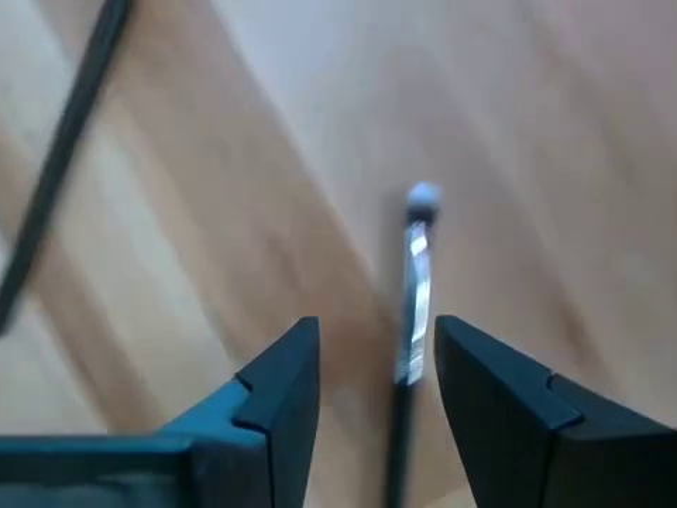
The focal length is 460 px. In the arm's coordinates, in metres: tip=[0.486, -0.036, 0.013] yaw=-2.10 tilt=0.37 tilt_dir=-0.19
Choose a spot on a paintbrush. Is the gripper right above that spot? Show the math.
Paintbrush: pixel (411, 305)
Going straight down, the gripper lands at: (388, 320)
Gap right in the image ≈ 0.006 m
Gap up in the image ≈ 0.005 m
Image right, in the arm's axes = (cos(yaw), sin(yaw)) = (cos(-2.10), sin(-2.10)) = (-0.505, -0.863)
Image up, in the arm's axes = (-sin(yaw), cos(yaw)) = (0.863, -0.505)
Move = gap right × image right + gap up × image up = 0.006 × (-0.505, -0.863) + 0.005 × (0.863, -0.505) = (0.001, -0.008) m
Goal = tip + move = (0.486, -0.036) + (0.001, -0.008) = (0.487, -0.044) m
Length of the move = √(0.001² + (-0.008)²) = 0.008 m
Lined up (within 0.02 m)? 0.008 < 0.02, so yes
